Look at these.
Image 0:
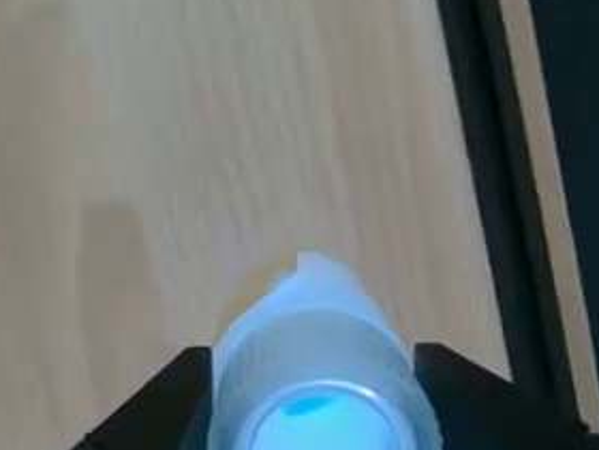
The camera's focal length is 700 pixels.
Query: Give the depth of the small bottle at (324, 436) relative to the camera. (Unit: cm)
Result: 9.0 cm.
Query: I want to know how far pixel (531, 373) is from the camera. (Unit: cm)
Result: 22.5 cm.
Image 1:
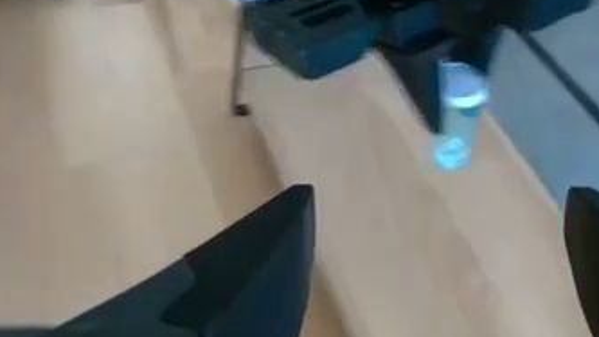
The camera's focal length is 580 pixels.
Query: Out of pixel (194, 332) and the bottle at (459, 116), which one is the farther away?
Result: The bottle at (459, 116).
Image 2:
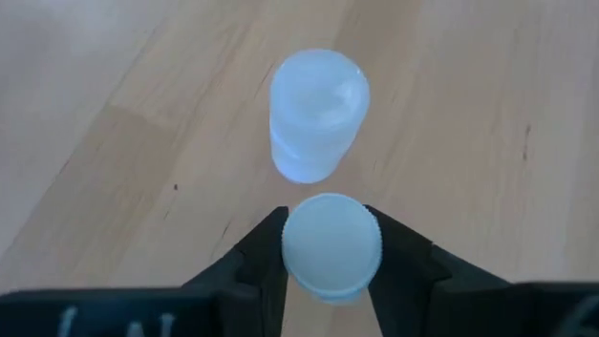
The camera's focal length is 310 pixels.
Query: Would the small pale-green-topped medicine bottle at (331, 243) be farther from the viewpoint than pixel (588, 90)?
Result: No.
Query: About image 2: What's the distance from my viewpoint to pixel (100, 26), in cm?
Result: 16.9 cm.
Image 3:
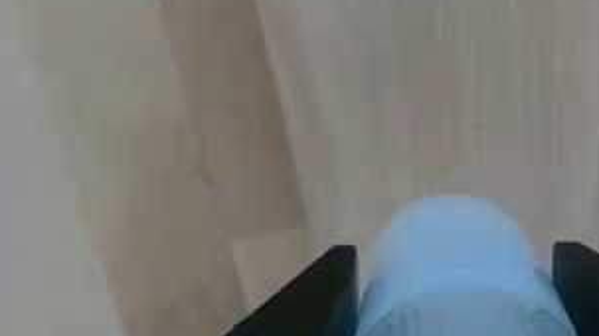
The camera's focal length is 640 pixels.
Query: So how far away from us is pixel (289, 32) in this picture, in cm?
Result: 17.2 cm.
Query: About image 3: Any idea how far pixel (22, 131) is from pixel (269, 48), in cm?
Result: 10.7 cm.
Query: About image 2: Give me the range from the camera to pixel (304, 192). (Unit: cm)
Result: 14.9 cm.
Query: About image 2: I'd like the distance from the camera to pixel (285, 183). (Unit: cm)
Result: 14.9 cm.
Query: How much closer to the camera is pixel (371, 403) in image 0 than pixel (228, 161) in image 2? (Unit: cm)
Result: 6.4 cm.
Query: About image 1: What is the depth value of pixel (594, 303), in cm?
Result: 9.0 cm.
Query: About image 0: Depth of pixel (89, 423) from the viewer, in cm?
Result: 19.3 cm.
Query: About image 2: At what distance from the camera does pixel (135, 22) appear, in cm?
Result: 17.1 cm.
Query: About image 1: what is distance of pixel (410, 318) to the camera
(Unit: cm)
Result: 36.5 cm.
